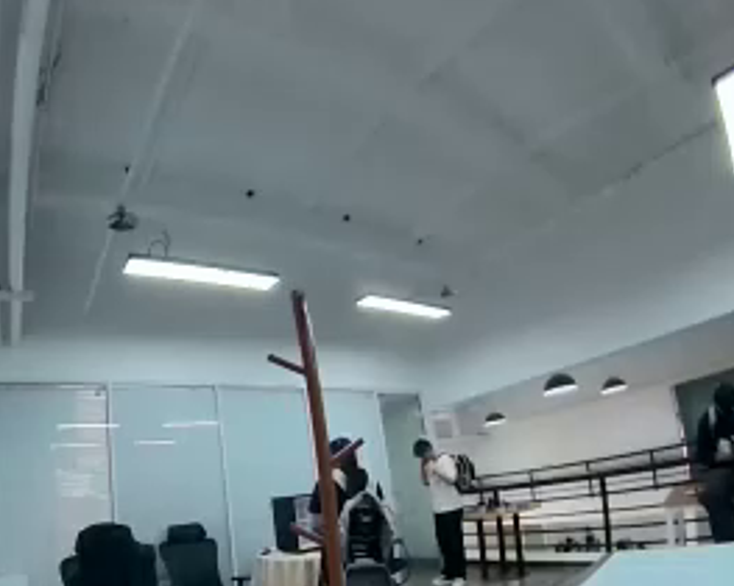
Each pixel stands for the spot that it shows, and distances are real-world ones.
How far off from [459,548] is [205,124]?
4.522 metres

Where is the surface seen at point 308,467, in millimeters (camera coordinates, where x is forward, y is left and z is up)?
(4183, 523, -1788)

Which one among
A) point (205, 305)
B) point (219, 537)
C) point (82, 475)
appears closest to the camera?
point (82, 475)

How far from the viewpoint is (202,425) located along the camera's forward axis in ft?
11.544

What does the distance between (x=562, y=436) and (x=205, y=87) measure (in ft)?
18.163

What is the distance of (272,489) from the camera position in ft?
12.312

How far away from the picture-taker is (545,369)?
16.892 ft

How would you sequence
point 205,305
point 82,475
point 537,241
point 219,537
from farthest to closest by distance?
point 537,241 → point 205,305 → point 219,537 → point 82,475

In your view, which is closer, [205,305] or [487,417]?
[205,305]

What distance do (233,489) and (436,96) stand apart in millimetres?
3624

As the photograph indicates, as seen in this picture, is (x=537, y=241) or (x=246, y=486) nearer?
(x=246, y=486)

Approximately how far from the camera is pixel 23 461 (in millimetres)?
2249

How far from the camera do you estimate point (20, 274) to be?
194.4cm

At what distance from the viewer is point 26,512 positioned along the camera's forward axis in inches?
82.19

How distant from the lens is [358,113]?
324.3 cm

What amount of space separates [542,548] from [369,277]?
3.884 m

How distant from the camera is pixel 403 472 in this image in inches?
211.76

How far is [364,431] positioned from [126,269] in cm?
342.0

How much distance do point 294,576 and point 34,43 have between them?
3.409 meters

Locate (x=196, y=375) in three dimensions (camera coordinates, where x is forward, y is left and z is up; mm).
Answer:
(3702, 1553, -737)

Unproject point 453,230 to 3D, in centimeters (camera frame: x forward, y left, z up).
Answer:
(505.0, -94.3, 68.4)

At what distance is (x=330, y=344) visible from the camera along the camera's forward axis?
5.130 m
